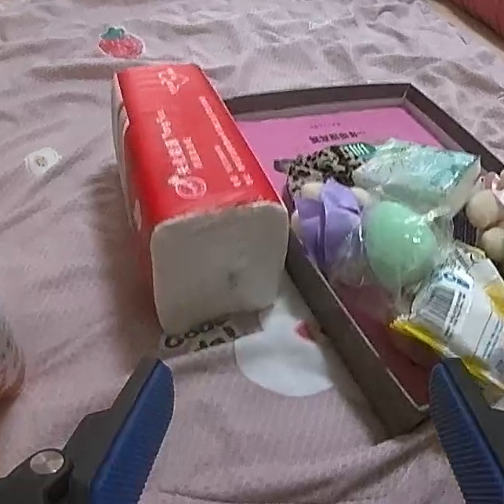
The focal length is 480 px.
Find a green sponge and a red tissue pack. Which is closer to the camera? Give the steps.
Green sponge: pixel (397, 244), depth ≈ 27.2 cm
Red tissue pack: pixel (193, 190), depth ≈ 24.1 cm
Compare the depths: 24.1 < 27.2
Closer to the camera: red tissue pack
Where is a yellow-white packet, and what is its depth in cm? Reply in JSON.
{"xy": [465, 315], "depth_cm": 24.0}
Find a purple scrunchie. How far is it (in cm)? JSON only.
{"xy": [334, 212], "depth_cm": 29.2}
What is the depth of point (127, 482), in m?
0.08
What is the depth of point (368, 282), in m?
0.28
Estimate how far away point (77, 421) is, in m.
0.23
